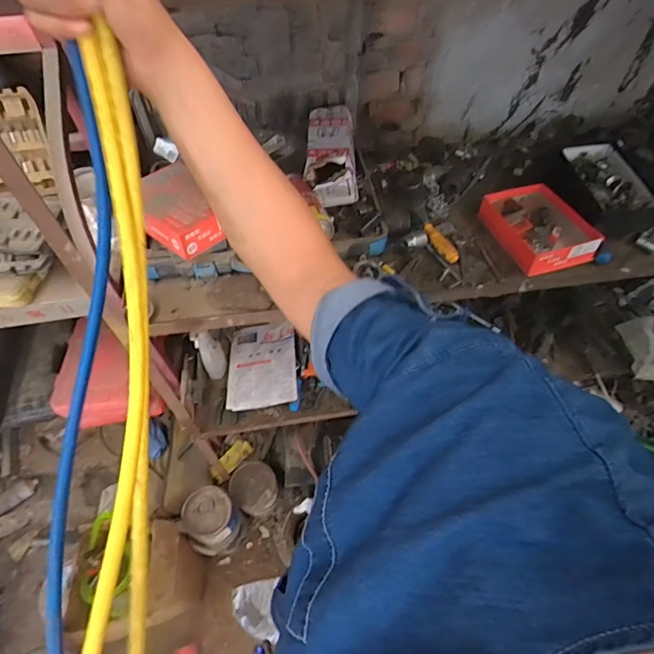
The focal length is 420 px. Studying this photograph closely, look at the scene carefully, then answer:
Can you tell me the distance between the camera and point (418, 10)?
86.1cm

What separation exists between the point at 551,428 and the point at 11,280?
907 mm

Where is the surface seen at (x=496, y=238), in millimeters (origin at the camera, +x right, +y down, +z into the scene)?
(358, -187, 887)

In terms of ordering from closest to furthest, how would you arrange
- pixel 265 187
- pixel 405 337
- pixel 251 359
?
1. pixel 405 337
2. pixel 265 187
3. pixel 251 359

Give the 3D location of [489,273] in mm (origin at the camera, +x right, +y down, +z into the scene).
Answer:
(323, -106, 832)

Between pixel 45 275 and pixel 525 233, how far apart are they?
0.981 m

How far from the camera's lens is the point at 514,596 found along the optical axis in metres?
0.186

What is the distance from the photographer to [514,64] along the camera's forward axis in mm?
967

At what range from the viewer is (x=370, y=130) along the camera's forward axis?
99.4cm

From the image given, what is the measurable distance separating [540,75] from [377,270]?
0.651 metres

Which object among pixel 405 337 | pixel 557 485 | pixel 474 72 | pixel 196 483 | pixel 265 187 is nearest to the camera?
pixel 557 485

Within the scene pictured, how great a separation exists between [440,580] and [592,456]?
9.7 centimetres

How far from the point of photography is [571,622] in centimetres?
16.9

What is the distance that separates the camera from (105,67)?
30.0cm

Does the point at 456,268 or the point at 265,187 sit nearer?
the point at 265,187

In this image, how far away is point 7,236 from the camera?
0.793m

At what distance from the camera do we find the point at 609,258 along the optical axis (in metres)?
0.837

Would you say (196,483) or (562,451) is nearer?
(562,451)

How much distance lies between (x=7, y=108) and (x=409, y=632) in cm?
105.5

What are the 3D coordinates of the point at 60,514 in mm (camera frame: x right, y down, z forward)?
(-238, 168, 375)

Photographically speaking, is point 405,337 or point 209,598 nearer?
point 405,337

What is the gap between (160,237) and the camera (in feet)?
2.467

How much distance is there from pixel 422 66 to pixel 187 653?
170.9 cm
